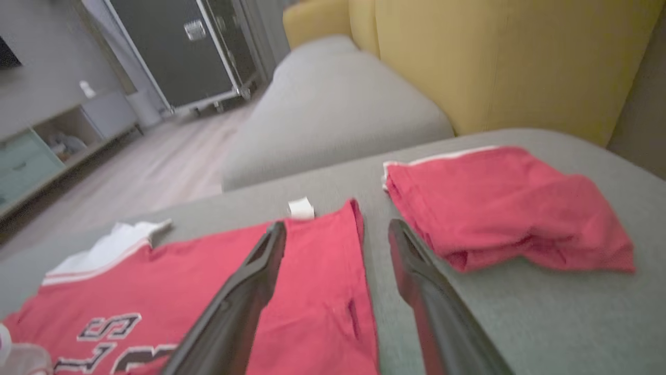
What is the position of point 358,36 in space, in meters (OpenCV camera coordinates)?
(0.173, -1.185, 1.757)

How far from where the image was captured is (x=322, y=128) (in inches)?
23.02

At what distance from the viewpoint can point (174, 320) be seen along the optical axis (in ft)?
0.730

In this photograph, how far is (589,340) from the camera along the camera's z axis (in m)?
0.151

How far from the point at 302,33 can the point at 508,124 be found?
2.365 metres

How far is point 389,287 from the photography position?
0.208 meters

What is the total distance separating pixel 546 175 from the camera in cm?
23.6

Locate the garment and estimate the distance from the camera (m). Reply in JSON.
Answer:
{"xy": [312, 270], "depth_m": 0.228}

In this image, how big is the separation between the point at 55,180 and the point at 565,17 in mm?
3265

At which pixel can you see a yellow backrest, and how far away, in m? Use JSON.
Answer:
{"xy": [494, 63], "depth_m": 0.435}

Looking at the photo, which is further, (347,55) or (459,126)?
(347,55)

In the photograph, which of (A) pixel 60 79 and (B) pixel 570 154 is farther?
(A) pixel 60 79

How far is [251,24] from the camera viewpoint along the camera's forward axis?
285.8cm

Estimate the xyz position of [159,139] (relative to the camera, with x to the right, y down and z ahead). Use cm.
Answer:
(-156.0, -61.3, 227.1)

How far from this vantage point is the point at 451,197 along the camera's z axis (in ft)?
0.709

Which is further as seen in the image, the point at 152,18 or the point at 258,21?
the point at 258,21

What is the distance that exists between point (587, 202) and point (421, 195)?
121mm

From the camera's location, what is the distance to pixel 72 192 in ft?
5.788

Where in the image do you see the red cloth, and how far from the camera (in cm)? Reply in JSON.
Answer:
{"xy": [499, 208], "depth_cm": 19.1}

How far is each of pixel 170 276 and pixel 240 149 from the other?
1.395 ft
